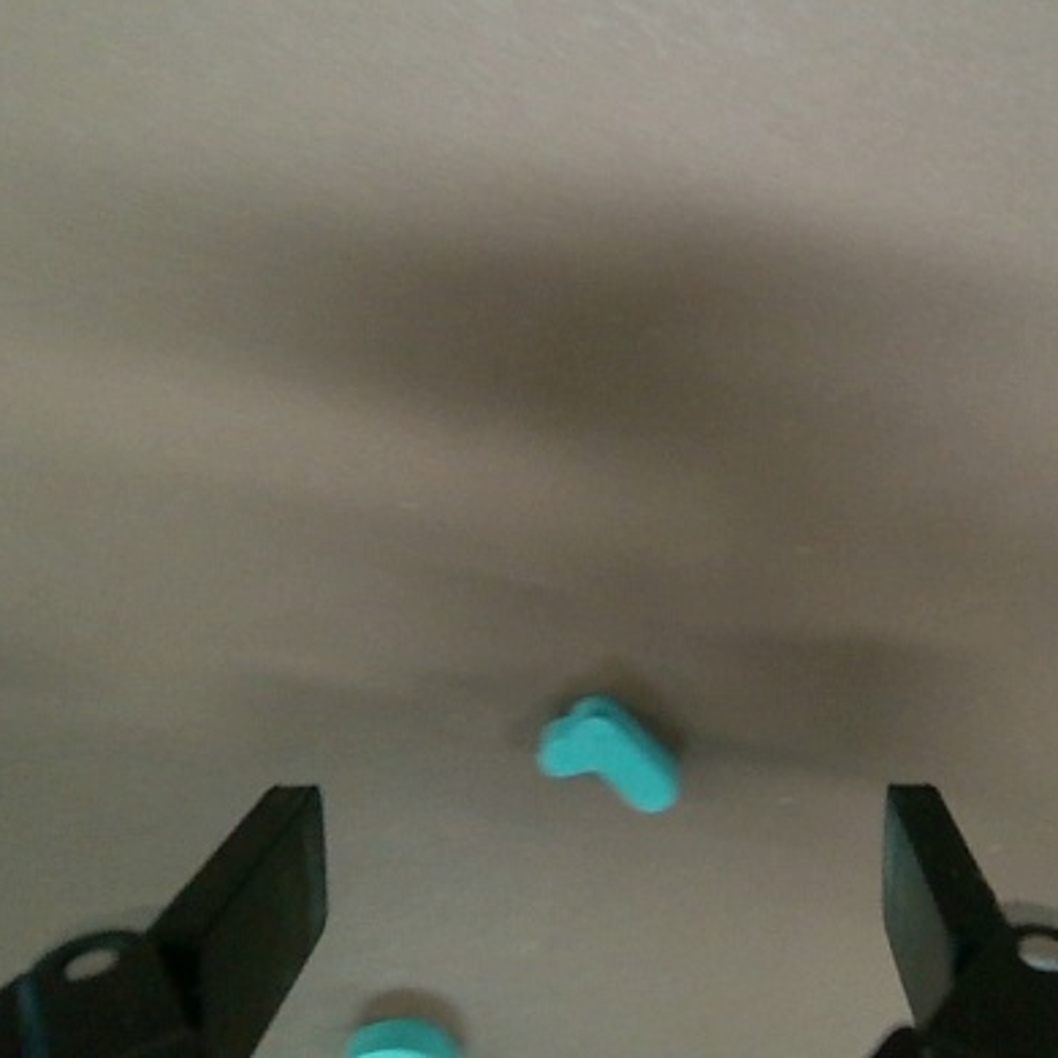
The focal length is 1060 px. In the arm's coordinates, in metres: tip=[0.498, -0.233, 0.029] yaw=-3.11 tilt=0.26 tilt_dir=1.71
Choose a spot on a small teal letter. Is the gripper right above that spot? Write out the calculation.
Small teal letter: at (609, 755)
Going straight down, the gripper lands at: (609, 677)
Error right in the picture ~ 0.000 m
Error up in the picture ~ -0.013 m
Picture right, in the arm's axes = (cos(yaw), sin(yaw)) = (cos(-3.11), sin(-3.11)) = (-1.000, -0.032)
Picture up, in the arm's axes = (-sin(yaw), cos(yaw)) = (0.032, -1.000)
Move = error right * picture right + error up * picture up = 0.000 * (-1.000, -0.032) + (-0.013) * (0.032, -1.000) = (0.000, 0.013) m
Target = tip + move = (0.498, -0.233) + (0.000, 0.013) = (0.498, -0.220) m
Length of the move = sqrt(0.000**2 + 0.013**2) = 0.013 m
Lined up (within 0.02 m)? 0.013 < 0.02, so yes
